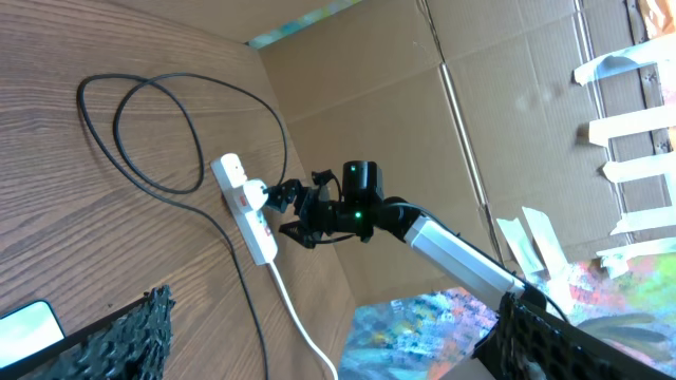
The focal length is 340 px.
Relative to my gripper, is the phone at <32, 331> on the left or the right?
left

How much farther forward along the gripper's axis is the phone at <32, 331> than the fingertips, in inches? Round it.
5

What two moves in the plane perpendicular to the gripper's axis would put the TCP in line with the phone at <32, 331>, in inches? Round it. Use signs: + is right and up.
-10, -6

